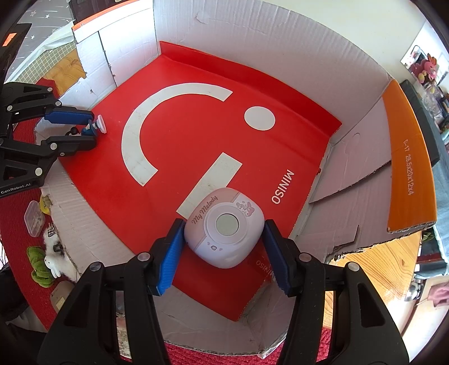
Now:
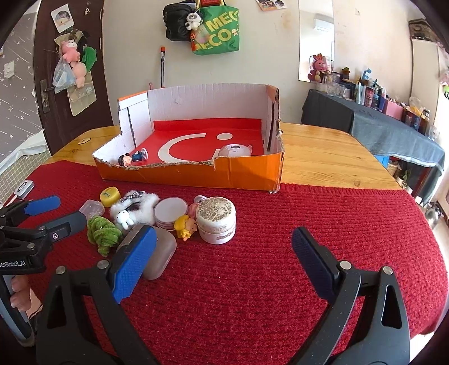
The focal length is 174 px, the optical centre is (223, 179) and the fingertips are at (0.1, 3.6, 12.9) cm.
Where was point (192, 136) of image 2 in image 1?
[205, 91]
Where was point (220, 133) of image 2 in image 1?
[256, 105]
